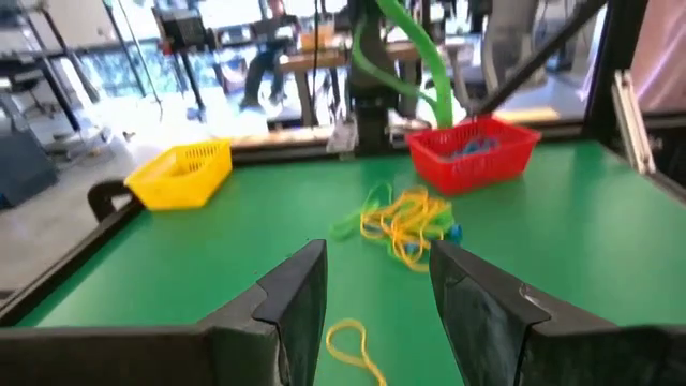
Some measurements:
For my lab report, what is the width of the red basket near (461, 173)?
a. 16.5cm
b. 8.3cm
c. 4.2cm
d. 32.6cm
a
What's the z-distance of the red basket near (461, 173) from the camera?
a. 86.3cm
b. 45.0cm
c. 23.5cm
b
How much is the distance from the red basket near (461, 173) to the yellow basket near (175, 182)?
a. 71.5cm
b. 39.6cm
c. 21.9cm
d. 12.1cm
b
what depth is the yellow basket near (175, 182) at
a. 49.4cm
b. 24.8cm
a
